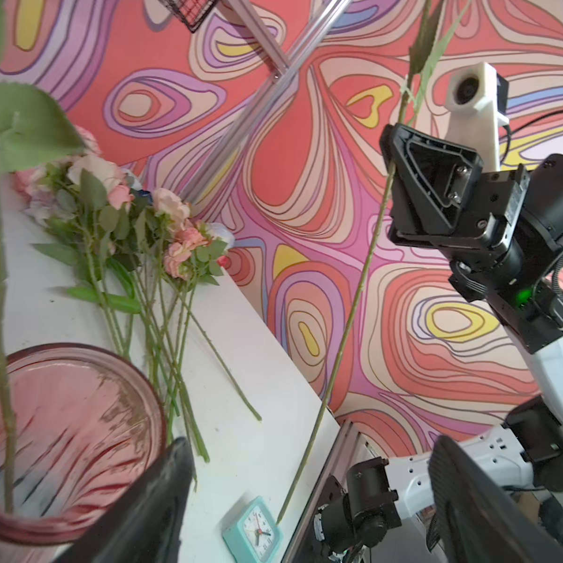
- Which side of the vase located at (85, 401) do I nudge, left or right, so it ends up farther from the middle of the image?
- right
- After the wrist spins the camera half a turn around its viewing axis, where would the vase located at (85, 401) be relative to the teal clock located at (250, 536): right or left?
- right
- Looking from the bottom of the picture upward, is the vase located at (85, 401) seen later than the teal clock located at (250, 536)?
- yes
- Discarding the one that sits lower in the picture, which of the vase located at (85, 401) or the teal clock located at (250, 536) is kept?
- the vase
